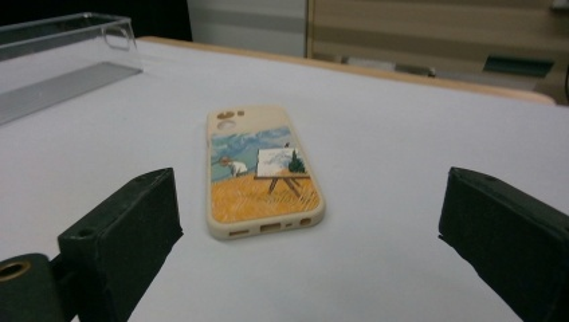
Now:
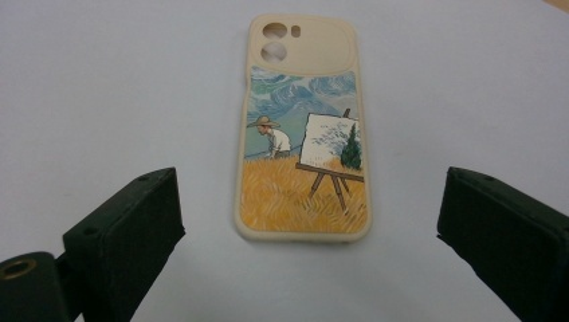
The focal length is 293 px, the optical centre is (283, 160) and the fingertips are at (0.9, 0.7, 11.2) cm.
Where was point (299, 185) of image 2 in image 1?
[258, 189]
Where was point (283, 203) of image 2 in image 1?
[248, 201]
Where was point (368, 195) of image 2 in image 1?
[316, 186]
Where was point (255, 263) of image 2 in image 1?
[231, 256]
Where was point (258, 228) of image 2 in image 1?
[229, 221]
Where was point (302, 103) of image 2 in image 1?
[252, 145]
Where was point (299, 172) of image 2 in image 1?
[257, 181]
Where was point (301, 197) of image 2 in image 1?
[262, 195]
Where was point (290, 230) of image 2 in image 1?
[257, 217]
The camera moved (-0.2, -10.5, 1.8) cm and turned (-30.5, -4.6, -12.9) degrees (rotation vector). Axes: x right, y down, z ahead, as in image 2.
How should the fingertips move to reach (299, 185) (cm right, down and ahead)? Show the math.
Match in image 1: (258, 189)
Lens distortion: small
Without the rotation = (258, 189) rotated by (30.5, 4.6, 12.9) degrees = (293, 21)
Parallax in y = 21 - 185 = -164 px
Pixels from centre = 21 - 160 = -139 px
Depth = (focal length * move down - pixels from centre * move ahead) / parallax = (293 * (-10.5) - (-139) * 1.8) / (-164) = (-3076.5 - (-250.2)) / (-164) = -2826.3 / (-164) = 17.2 cm
Right of the camera = (x - centre x) * depth / focal length = (299 - 283) * 17.2 / 293 = 0.9 cm
Down from the camera = (y - centre y) * depth / focal length = (185 - 160) * 17.2 / 293 = 1.5 cm
From the fingertips = (right, down, depth) - fingertips = (0.9, 1.5, 17.2) - (0.9, 0.7, 11.2) = (0.0, 0.8, 6.0) cm
Is that point where the fingertips would close? no
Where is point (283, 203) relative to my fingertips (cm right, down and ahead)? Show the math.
Match in image 1: (248, 201)
Lens distortion: small
Without the rotation = (248, 201) rotated by (30.5, 4.6, 12.9) degrees = (280, 33)
Parallax in y = 33 - 203 = -170 px
Pixels from centre = 33 - 160 = -127 px
Depth = (focal length * move down - pixels from centre * move ahead) / parallax = (293 * (-10.5) - (-127) * 1.8) / (-170) = (-3076.5 - (-228.6)) / (-170) = -2847.9 / (-170) = 16.8 cm
Right of the camera = (x - centre x) * depth / focal length = (283 - 283) * 16.8 / 293 = 0.0 cm
Down from the camera = (y - centre y) * depth / focal length = (203 - 160) * 16.8 / 293 = 2.5 cm
From the fingertips = (right, down, depth) - fingertips = (0.0, 2.5, 16.8) - (0.9, 0.7, 11.2) = (-0.9, 1.8, 5.6) cm
Is that point where the fingertips would close? no
